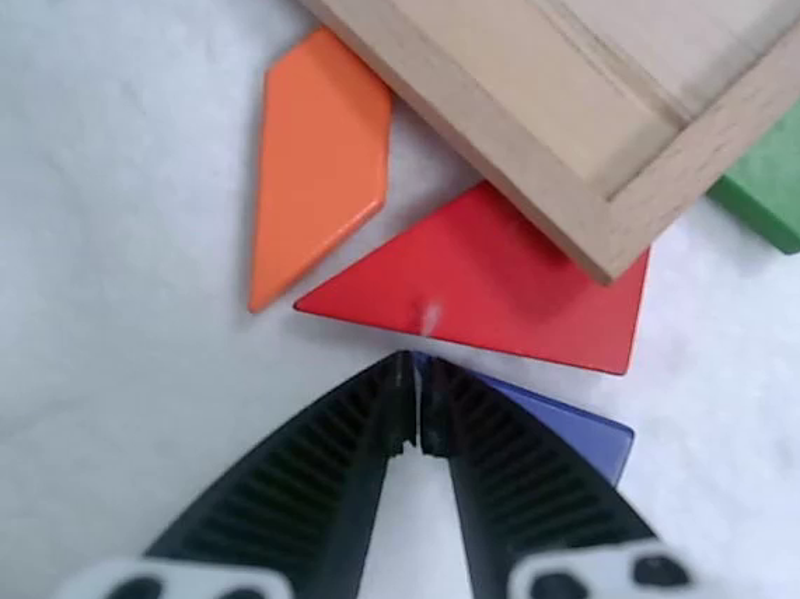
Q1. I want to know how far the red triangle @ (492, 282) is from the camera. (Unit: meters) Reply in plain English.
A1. Seen from the camera, the red triangle @ (492, 282) lies at a depth of 0.136 m.

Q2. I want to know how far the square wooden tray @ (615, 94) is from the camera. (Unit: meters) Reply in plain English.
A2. Seen from the camera, the square wooden tray @ (615, 94) lies at a depth of 0.132 m.

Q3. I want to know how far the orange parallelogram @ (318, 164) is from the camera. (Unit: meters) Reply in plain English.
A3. Seen from the camera, the orange parallelogram @ (318, 164) lies at a depth of 0.135 m.

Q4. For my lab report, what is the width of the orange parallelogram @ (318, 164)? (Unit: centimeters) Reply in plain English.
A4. The physical width of the orange parallelogram @ (318, 164) comes out to 2.7 cm.

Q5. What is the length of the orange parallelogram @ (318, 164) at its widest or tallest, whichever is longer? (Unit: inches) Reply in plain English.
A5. The maximum extent of the orange parallelogram @ (318, 164) is roughly 2.0 in.

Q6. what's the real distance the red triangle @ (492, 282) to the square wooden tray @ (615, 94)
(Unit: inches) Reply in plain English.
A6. The Euclidean distance from the red triangle @ (492, 282) to the square wooden tray @ (615, 94) measures 1.8 in.

